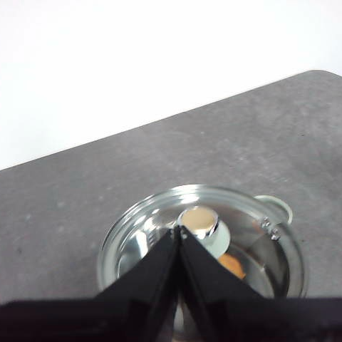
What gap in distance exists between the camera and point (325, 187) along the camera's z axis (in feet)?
2.138

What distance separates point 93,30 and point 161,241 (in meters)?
0.682

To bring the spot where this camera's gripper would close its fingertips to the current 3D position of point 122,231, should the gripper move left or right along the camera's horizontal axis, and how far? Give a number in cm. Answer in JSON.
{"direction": "left", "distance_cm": 6.6}

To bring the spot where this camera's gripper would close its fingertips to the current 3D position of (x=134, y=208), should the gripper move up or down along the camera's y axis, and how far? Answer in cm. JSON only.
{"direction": "down", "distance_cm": 2.5}

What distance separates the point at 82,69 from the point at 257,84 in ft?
1.813

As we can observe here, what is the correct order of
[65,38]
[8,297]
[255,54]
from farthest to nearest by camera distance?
[255,54] → [65,38] → [8,297]

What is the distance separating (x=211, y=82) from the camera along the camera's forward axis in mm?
925

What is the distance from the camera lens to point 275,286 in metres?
0.422

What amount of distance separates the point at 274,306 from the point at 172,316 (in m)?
0.062

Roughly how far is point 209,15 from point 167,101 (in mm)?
236

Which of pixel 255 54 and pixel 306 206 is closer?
pixel 306 206

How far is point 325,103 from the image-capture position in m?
0.912

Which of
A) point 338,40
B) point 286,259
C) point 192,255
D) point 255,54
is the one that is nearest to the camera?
point 192,255

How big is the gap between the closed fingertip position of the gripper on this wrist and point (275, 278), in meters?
0.339

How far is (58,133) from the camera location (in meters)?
0.789

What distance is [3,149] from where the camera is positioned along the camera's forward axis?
2.452 feet

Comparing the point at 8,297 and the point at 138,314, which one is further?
the point at 8,297

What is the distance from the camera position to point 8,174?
2.480 ft

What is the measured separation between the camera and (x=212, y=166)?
2.393 feet

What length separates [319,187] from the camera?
0.655m

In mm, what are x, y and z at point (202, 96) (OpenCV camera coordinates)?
(92, -216, 937)

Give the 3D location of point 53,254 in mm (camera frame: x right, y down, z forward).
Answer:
(-206, 147, 574)

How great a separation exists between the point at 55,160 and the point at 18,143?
87mm

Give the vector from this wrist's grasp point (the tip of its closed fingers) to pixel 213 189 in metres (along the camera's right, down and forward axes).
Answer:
(0.059, 0.000, 0.340)

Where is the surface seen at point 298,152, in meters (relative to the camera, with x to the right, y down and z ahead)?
(0.295, -0.042, 0.746)

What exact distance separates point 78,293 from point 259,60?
80.1 cm
